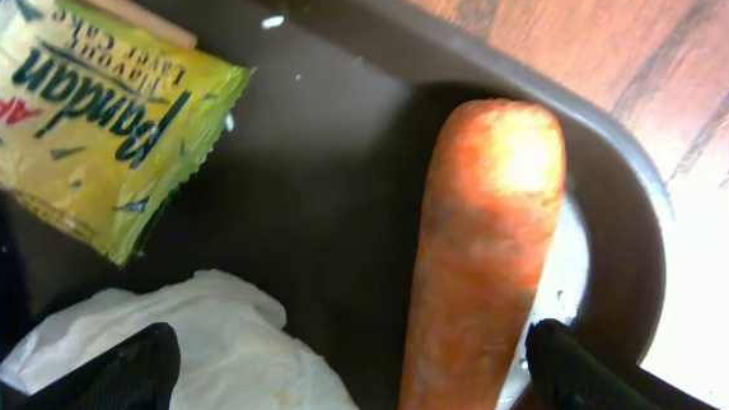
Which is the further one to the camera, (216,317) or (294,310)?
(294,310)

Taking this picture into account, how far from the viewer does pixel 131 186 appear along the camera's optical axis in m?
0.100

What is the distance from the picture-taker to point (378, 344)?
119 mm

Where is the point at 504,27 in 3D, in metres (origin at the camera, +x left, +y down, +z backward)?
(-0.035, -0.045, -0.103)

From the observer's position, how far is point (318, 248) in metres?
0.116

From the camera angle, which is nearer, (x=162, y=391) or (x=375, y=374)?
(x=162, y=391)

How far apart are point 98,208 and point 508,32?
110 mm

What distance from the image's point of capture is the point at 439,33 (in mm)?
91

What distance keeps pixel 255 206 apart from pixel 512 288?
70 millimetres

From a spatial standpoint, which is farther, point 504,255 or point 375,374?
point 375,374

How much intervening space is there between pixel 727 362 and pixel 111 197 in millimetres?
165

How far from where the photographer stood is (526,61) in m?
0.104

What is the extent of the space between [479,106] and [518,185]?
0.019 m

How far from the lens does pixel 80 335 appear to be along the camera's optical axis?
103 millimetres

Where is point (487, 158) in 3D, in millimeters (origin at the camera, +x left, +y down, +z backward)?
(-25, -9, -83)

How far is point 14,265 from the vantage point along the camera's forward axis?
12.4 cm

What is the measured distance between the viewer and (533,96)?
0.090 m

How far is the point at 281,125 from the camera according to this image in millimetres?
111

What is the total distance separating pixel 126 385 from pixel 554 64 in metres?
0.118

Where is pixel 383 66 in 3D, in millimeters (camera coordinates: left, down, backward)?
(-5, -35, -105)

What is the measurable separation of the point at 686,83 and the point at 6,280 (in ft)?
0.653
